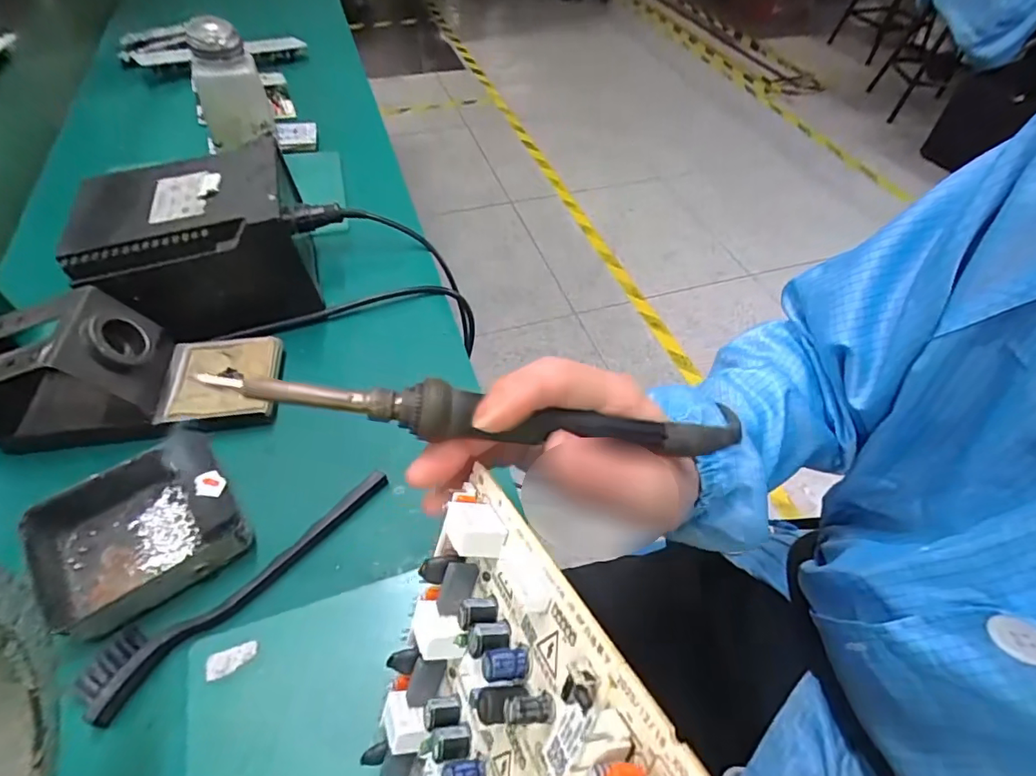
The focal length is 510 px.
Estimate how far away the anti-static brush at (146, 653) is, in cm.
27.7
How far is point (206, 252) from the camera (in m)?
0.341
